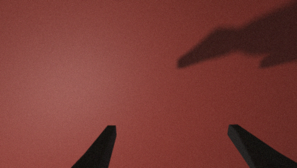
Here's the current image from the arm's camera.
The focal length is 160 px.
how far is the spot at pixel (58, 105) from the spot at pixel (127, 9) in real life
A rough figure will do. 15 cm
Could you estimate how far the spot at pixel (127, 9) is from the camera? A rough figure will do. 17 cm
Judging by depth only, is the spot at pixel (219, 48) nearer to the viewer than the spot at pixel (64, 160)? yep
What depth would a depth sensor at the camera report for the spot at pixel (34, 94)? A rough figure will do. 20 cm
Depth to the spot at pixel (58, 105), please. A rough figure will do. 21 cm
Given 10 cm, is the spot at pixel (11, 77) nearer the camera than that? nope
What distance is the spot at pixel (69, 66) from the camera at? A rough figure will do. 19 cm
